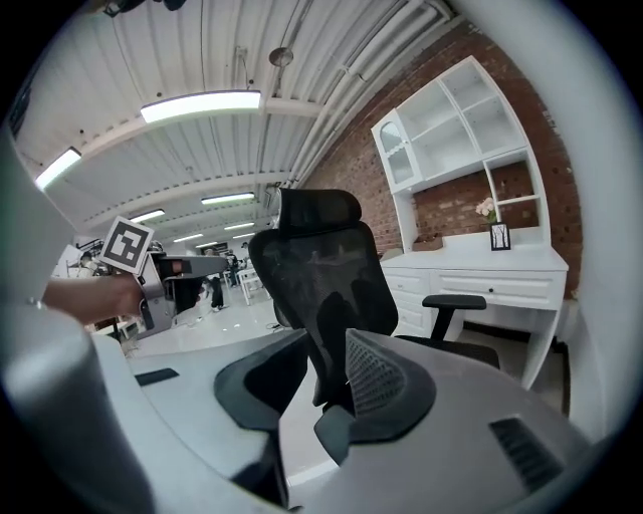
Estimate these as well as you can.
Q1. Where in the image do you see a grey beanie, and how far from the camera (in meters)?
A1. I'd need a view that shows the grey beanie, and this one doesn't.

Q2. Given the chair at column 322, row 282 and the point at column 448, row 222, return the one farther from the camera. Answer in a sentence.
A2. The more distant is the point at column 448, row 222.

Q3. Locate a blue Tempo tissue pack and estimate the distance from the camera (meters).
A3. No blue Tempo tissue pack in view, so I can't say.

